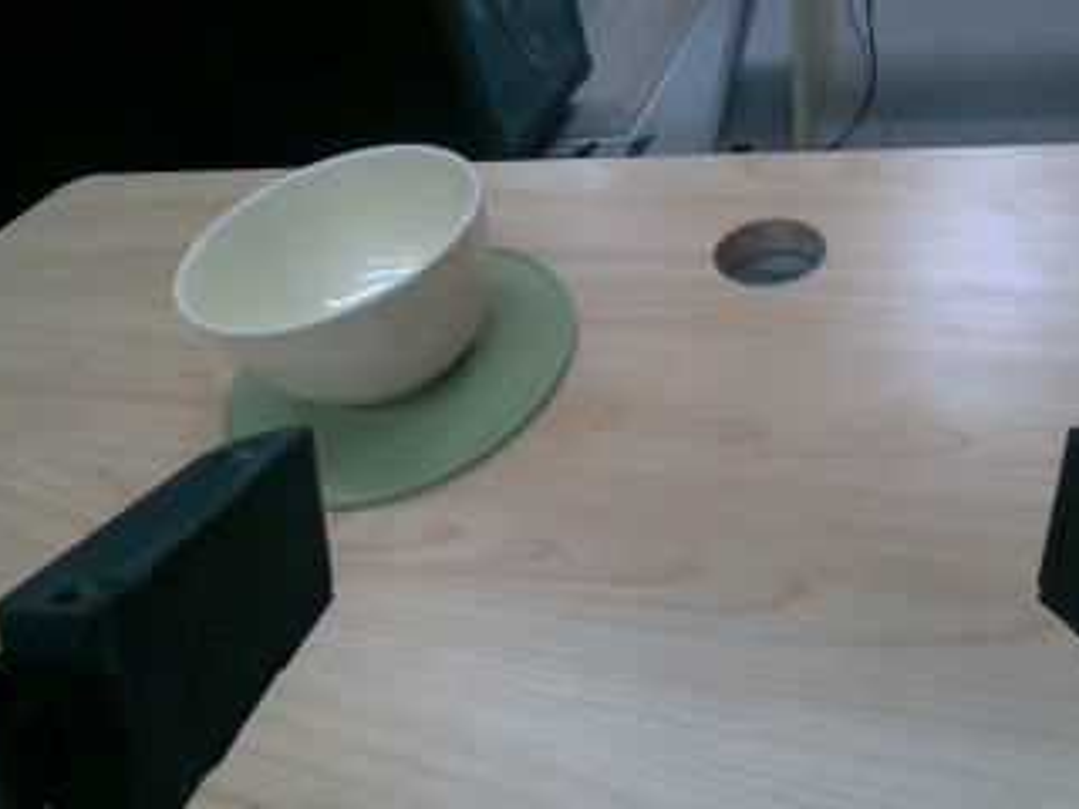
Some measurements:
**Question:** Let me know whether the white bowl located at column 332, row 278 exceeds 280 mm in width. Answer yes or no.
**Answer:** no

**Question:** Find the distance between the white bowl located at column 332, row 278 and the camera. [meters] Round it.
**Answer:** 0.34 m

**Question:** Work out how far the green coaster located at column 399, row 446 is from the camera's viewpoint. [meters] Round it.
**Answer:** 0.28 m

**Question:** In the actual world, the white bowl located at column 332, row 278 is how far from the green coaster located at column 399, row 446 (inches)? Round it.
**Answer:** 4 in

